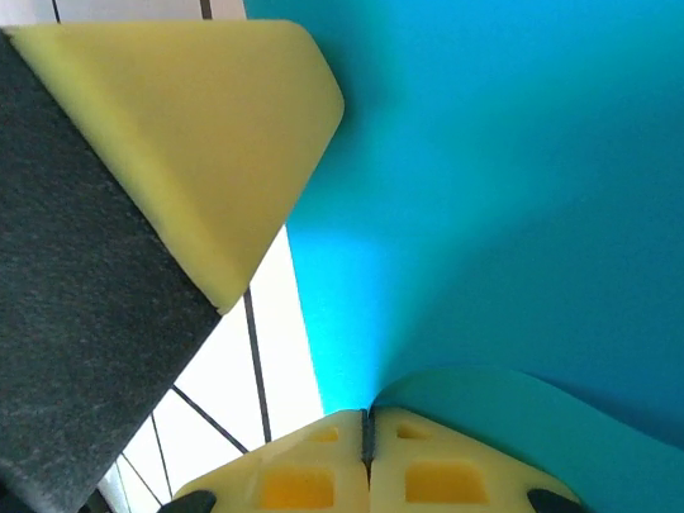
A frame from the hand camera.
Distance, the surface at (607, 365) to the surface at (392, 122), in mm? 44 millimeters.
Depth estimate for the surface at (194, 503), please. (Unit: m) 0.062 meters.
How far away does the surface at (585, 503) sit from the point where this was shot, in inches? 2.6 inches.
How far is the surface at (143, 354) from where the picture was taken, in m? 0.056 meters.
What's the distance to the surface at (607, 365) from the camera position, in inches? 2.4 inches.
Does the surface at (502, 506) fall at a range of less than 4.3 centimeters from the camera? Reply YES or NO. NO.
